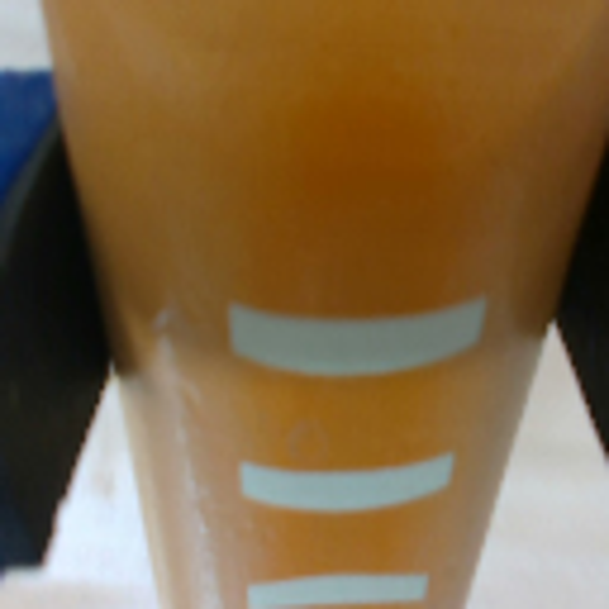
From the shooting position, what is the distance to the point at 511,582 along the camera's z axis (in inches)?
7.73

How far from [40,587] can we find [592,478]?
0.543ft

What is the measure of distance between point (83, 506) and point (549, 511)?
13.4 centimetres

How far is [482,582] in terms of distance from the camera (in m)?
0.196

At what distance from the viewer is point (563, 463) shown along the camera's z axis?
0.540 feet

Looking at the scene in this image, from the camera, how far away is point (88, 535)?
16.9 cm

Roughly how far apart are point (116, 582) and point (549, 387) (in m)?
0.133

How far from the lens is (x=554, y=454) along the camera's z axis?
0.531 ft

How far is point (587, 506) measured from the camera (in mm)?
176

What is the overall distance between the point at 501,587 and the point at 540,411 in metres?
0.066

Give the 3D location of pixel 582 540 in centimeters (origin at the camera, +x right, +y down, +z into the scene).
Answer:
(8.7, 5.5, 18.5)

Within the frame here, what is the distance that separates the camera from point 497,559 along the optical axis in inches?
7.46

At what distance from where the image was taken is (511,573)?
19.4 cm

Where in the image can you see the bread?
[321,264]

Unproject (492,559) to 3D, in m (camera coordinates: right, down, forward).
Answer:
(0.060, 0.061, 0.190)
